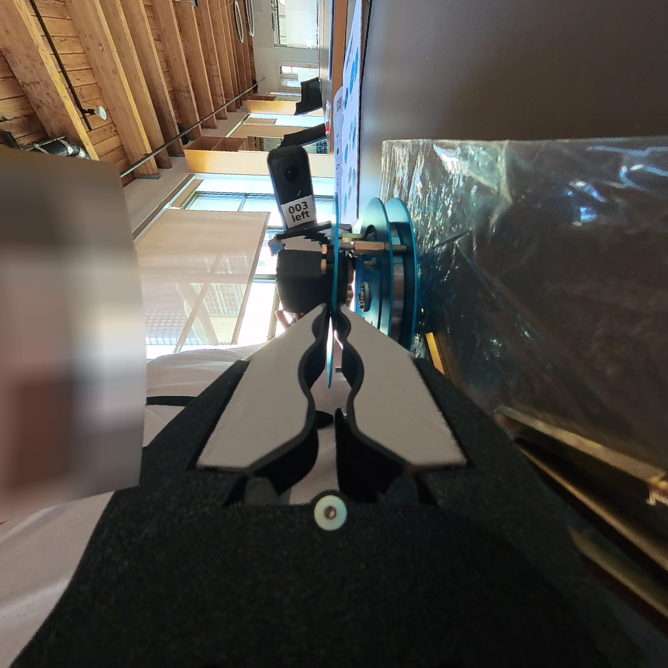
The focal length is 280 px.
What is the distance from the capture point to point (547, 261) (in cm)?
7.2

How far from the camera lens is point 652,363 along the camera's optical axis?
5.0 cm

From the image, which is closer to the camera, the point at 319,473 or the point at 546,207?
the point at 546,207

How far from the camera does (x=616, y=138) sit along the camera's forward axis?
0.06 m

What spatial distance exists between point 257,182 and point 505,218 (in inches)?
209.97

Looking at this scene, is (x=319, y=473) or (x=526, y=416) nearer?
(x=526, y=416)

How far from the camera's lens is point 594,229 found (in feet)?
0.20

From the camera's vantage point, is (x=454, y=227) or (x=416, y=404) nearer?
(x=416, y=404)

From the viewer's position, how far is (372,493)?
250 millimetres

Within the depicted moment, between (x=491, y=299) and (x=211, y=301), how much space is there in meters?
2.66

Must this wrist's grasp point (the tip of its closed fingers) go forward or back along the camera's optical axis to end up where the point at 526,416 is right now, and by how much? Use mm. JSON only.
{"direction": "back", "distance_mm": 77}

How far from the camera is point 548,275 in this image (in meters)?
0.07

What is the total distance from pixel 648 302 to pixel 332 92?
1123 millimetres

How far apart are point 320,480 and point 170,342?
230.5 centimetres

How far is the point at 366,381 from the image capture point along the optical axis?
86 mm

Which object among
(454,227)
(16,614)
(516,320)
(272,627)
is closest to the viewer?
(272,627)

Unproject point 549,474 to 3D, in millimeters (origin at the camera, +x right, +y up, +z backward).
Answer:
(51, -33, -66)

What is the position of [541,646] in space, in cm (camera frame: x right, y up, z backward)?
(2.8, -4.2, -3.8)

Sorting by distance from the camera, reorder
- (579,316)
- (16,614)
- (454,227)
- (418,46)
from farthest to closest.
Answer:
(16,614) → (418,46) → (454,227) → (579,316)

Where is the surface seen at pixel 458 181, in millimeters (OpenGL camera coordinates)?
(52, 64, -117)

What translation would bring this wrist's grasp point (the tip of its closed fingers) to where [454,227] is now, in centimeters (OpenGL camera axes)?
(5.2, 3.0, 3.3)

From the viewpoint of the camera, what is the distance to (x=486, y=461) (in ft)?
0.21

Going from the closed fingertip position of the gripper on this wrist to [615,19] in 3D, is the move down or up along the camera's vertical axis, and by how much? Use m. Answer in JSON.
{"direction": "up", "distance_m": 0.048}

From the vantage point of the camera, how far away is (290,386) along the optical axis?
85 mm

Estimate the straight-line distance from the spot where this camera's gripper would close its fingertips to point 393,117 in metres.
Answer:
0.17

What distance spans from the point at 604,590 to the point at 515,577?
0.03 meters
